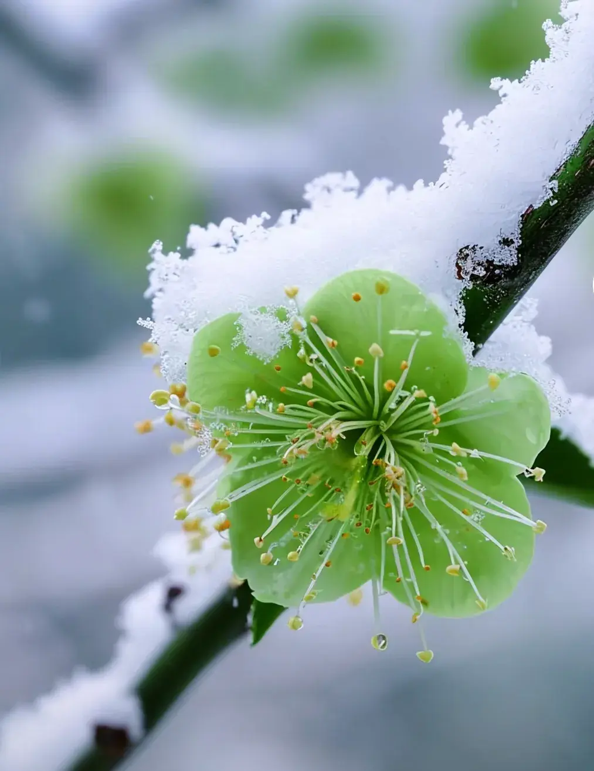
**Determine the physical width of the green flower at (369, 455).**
around 2.6cm

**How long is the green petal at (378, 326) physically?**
around 1.0cm

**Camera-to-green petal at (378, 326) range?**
around 6.9cm

